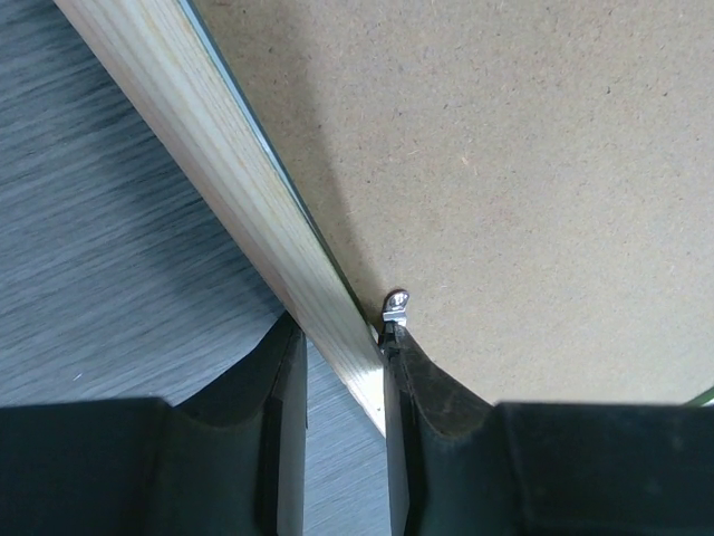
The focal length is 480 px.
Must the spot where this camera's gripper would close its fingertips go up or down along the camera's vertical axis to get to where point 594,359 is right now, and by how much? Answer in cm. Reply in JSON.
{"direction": "down", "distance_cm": 2.5}

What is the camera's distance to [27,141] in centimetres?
9.2

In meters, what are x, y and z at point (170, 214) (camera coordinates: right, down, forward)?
(-0.044, -0.012, 0.113)

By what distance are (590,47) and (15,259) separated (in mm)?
142

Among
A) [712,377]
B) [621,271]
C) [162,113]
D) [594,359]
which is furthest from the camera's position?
[712,377]

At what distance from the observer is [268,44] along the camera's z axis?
92mm

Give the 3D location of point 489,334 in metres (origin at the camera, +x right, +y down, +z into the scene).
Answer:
(0.050, 0.025, 0.180)

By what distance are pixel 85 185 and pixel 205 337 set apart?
0.057 metres

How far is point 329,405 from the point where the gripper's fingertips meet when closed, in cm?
5.4

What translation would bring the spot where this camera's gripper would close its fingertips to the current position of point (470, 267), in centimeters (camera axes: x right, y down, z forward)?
(3.8, -1.9, 0.2)

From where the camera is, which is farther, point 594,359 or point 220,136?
point 594,359

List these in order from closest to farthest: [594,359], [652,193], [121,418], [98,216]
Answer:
[121,418] < [98,216] < [652,193] < [594,359]

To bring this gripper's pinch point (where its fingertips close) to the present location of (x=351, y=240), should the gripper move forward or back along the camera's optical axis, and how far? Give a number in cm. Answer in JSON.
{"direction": "back", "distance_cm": 2.0}

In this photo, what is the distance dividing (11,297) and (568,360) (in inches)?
8.22

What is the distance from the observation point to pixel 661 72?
0.418 ft

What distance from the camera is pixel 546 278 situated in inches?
6.68

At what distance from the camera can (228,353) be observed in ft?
0.490

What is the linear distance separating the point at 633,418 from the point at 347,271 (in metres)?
0.105

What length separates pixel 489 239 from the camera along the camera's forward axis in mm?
146

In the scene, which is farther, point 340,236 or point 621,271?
point 621,271

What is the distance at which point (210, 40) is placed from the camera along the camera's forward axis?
8.4 centimetres

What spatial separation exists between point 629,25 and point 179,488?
13.4cm

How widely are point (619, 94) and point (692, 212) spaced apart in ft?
0.257

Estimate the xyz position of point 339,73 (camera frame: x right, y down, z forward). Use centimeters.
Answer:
(-0.4, -4.1, 10.1)

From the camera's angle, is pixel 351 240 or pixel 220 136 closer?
pixel 220 136

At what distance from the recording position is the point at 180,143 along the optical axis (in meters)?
0.091

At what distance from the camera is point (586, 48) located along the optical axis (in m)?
0.115
